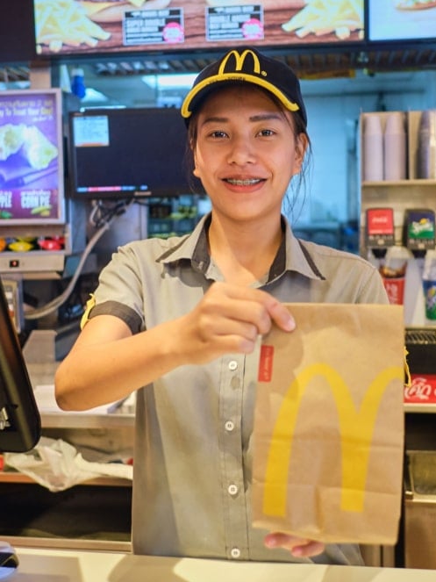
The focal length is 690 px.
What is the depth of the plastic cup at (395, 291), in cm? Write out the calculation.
Edges: (393, 275), (393, 304)
Actual size ≈ 12.1 cm
Size in the image = 304 - 275 = 29 px
Distance from the camera = focal length × actual size / size in the image = 690 × 12.1 / 29 = 287.9 cm
